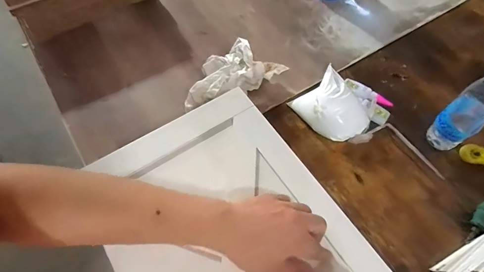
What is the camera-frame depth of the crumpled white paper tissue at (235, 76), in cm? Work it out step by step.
Edge pixels: (185, 110), (289, 68)
Physical size across the view ≈ 21.8 cm
Size in pixels = √((289 - 185)² + (110 - 68)²) = 112 px
Focal length ≈ 330 px
Depth = focal length · physical size / size in pixels = 330 · 21.8 / 112 = 64.2 cm
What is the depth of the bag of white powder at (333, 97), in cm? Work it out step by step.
Edge pixels: (316, 88), (359, 134)
Physical size across the view ≈ 12.0 cm
Size in pixels = √((359 - 316)² + (134 - 88)²) = 63 px
Depth = focal length · physical size / size in pixels = 330 · 12.0 / 63 = 62.9 cm
